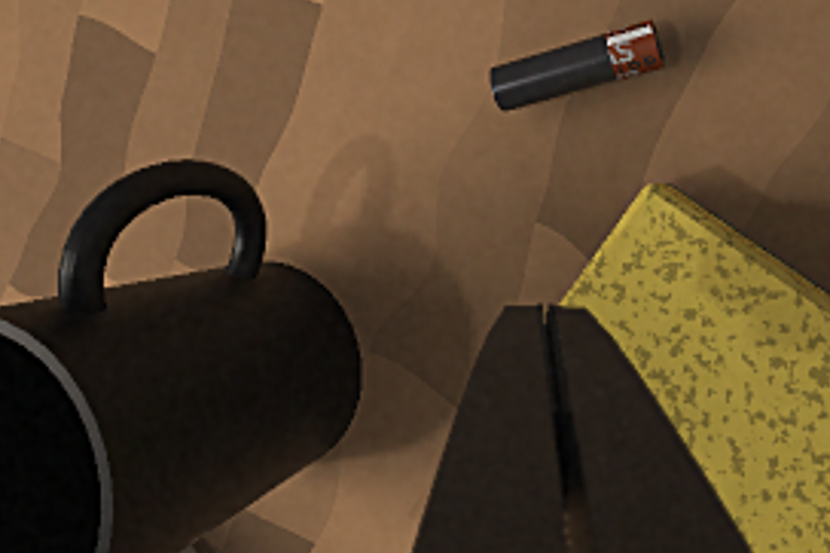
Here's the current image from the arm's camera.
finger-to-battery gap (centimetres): 11.4
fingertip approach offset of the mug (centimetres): 3.1
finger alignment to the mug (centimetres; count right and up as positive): [-8.7, -3.1]
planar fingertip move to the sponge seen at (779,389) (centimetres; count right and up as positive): [6.1, -3.6]
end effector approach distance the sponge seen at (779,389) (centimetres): 4.6
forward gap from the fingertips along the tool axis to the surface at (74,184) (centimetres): 16.8
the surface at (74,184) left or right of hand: left
